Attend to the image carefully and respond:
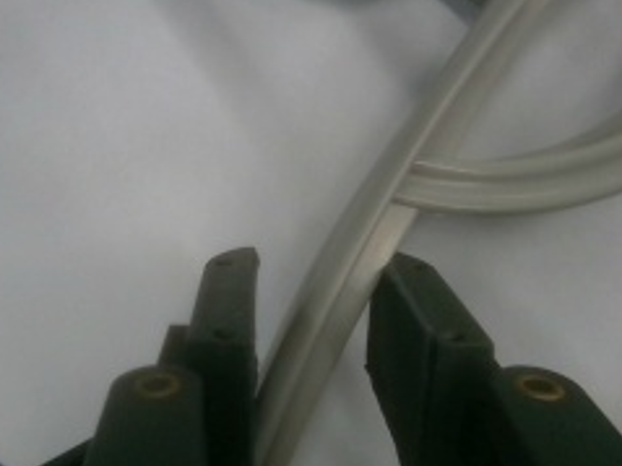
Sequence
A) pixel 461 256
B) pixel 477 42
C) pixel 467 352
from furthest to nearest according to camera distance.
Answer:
1. pixel 461 256
2. pixel 477 42
3. pixel 467 352

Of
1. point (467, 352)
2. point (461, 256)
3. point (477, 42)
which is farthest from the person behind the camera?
point (461, 256)

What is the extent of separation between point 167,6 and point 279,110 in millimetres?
43

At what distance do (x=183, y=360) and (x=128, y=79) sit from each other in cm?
9.8

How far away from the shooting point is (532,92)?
0.492ft

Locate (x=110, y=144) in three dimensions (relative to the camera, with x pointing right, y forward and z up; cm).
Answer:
(-5.2, 14.2, 2.3)

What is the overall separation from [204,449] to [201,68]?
11.2 centimetres

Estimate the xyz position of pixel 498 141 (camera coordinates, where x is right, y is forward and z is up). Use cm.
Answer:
(4.4, 13.8, 2.1)

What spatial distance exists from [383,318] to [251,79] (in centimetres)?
8.1

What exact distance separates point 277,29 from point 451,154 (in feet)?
0.21

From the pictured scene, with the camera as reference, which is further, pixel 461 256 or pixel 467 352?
pixel 461 256

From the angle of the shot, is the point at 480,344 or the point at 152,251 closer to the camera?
the point at 480,344

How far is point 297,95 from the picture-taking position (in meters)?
0.15

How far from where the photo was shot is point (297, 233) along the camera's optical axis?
0.14 m

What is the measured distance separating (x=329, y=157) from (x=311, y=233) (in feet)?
0.07

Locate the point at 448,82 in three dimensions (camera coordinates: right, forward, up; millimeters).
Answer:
(27, 116, 30)

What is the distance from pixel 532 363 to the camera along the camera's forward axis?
0.14 meters

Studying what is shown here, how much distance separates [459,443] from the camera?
0.08m

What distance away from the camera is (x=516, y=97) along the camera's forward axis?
149mm

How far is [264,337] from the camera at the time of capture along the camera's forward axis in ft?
0.39

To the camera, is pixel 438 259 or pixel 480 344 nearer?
pixel 480 344

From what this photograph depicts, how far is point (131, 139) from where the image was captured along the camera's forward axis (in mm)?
143

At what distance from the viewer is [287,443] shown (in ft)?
0.34
